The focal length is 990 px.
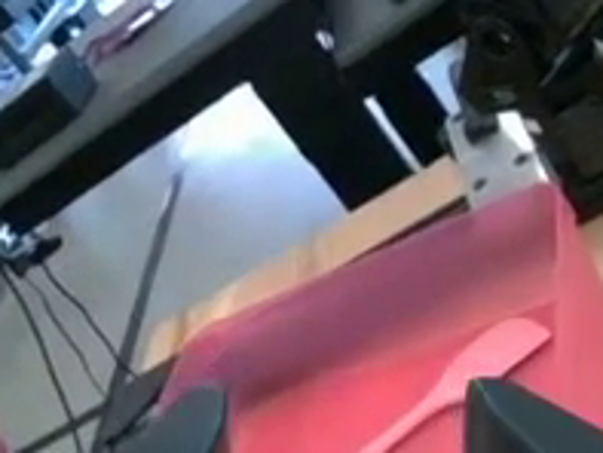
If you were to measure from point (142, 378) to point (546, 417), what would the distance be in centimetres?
64.9

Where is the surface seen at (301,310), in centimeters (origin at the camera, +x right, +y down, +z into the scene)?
(-0.1, 5.0, 58.9)

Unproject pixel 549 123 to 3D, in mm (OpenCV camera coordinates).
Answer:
(138, -57, 566)

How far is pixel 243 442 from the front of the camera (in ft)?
1.982

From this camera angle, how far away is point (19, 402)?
10.717ft

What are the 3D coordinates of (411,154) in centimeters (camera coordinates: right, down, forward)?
(10.5, -6.9, 97.6)

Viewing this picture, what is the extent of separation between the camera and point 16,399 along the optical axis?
3.311m

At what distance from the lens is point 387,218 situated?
2.359 ft

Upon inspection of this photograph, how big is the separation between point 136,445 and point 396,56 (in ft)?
2.757

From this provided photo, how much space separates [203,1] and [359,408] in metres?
0.605

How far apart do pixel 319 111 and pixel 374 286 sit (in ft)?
1.337

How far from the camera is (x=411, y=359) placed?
22.17 inches

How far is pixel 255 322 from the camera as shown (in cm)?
60.6

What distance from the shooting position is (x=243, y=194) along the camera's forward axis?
3.374 meters

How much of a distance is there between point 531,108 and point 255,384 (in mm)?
234

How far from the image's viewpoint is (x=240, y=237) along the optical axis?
309.8 centimetres

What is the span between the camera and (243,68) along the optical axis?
3.032 ft
